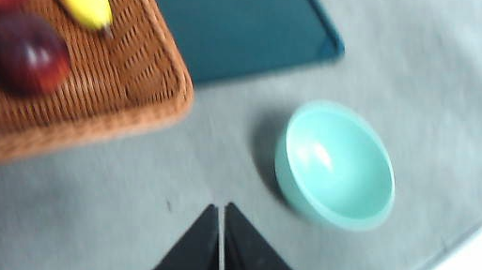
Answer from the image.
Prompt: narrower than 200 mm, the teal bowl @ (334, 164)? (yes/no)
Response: Yes.

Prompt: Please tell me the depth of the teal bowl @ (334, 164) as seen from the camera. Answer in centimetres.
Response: Depth: 46.5 cm.

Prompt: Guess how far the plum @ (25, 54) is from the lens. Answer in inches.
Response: Maybe 11.6 in.

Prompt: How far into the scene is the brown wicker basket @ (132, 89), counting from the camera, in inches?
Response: I'd estimate 14.9 in.

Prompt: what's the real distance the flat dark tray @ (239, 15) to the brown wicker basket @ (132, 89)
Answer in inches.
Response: Close to 7.3 in.

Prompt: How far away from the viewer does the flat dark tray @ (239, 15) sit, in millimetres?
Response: 504 mm or so.

